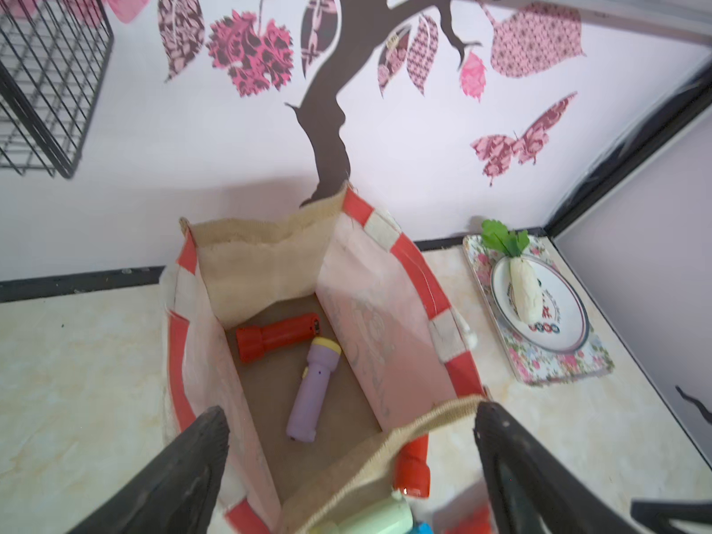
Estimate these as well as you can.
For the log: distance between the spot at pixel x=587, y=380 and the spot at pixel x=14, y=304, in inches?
approx. 35.7 inches

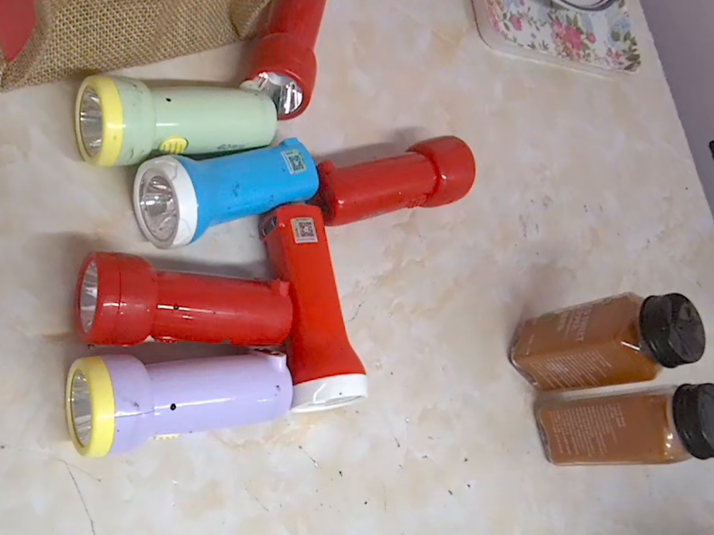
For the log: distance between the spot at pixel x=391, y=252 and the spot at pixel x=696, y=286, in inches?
approx. 15.0 inches

